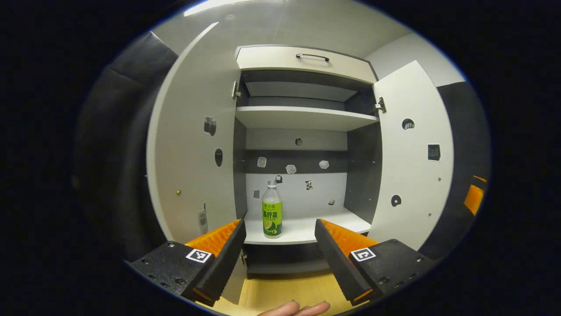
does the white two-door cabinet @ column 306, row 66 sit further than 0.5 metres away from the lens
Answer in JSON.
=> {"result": false}
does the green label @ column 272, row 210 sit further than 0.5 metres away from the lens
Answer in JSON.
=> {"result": false}
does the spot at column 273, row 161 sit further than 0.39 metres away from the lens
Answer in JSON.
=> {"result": true}
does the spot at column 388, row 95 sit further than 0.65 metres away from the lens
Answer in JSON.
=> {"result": false}
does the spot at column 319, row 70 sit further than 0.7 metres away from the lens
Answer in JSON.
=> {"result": false}
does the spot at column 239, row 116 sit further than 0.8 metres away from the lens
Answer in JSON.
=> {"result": false}
